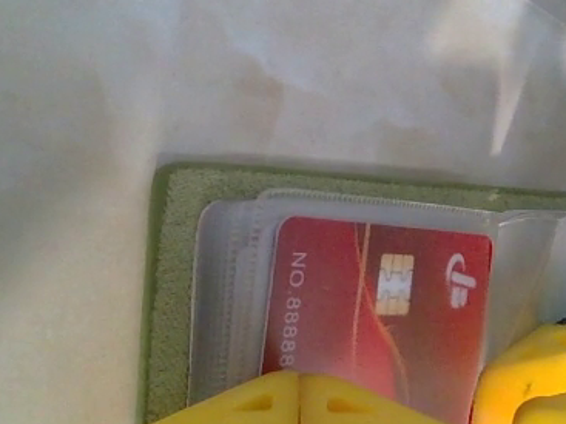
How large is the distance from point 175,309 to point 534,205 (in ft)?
0.34

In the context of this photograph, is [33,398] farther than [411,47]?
No

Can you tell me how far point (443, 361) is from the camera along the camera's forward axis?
0.12m

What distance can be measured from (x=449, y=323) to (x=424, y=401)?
1.6 cm

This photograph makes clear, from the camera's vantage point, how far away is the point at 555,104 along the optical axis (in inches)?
6.22

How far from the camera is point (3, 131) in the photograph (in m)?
0.08

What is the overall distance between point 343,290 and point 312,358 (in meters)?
0.01

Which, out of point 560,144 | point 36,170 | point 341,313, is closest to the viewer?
point 36,170

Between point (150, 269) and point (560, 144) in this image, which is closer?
point (150, 269)

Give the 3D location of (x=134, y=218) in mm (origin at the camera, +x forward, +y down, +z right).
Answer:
(88, 1, -21)

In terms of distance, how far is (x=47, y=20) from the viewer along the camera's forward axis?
0.08m

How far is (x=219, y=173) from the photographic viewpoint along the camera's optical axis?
0.315 ft

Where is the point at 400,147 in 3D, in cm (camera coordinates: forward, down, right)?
(12.2, -1.3, 2.4)

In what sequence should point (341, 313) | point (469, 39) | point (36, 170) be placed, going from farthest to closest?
point (469, 39) > point (341, 313) > point (36, 170)

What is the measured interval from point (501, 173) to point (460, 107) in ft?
0.08

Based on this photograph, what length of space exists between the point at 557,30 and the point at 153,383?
133 millimetres

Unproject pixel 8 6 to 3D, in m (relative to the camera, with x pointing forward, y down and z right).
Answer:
(0.074, -0.025, -0.034)

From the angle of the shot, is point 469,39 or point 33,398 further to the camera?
point 469,39

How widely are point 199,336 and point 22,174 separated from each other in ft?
0.11

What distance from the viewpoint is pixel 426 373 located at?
0.12 metres

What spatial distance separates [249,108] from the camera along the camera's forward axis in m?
0.10

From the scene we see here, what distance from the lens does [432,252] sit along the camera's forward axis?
0.371ft

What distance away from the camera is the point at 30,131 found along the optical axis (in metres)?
0.08
